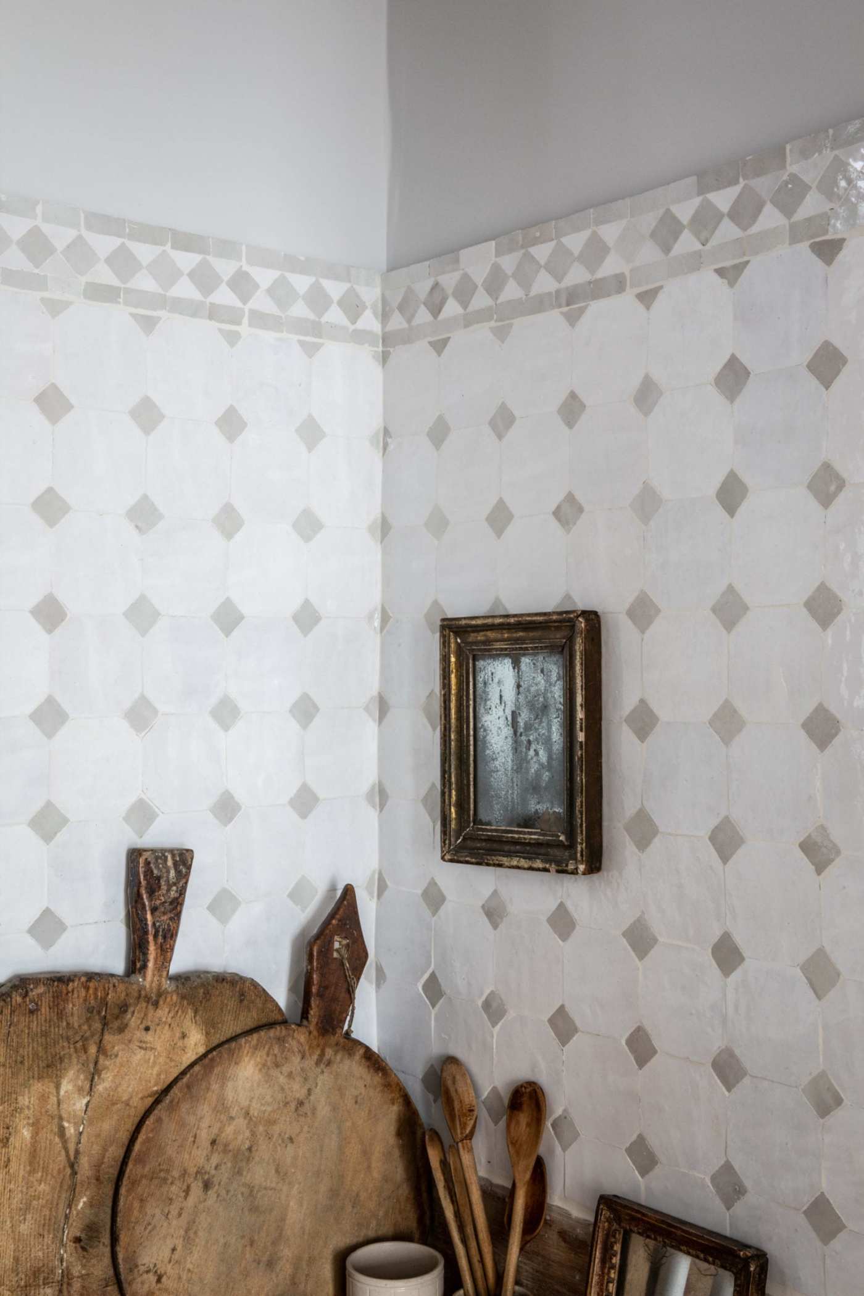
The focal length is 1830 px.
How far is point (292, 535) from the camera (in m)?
1.643
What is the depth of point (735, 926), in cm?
139.6
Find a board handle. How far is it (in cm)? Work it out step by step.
Location: (334, 967)
Opposite edges: (322, 1034), (349, 883)
Apparent size = sqrt((349 - 322)**2 + (1034 - 883)**2) = 153 px
Real size ~ 13.5 cm
Depth = focal length * real size / apparent size = 1830 * 13.5 / 153 = 161.5 cm
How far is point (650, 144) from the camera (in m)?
1.479
